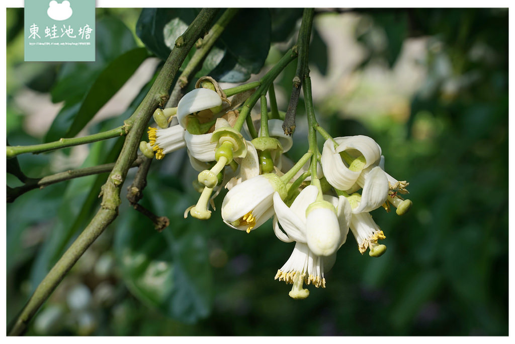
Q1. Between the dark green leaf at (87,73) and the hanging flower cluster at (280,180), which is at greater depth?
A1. dark green leaf

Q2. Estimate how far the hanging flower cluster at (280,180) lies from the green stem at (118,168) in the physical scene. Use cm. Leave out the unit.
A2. 5.3

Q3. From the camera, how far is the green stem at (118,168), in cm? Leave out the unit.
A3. 23.9

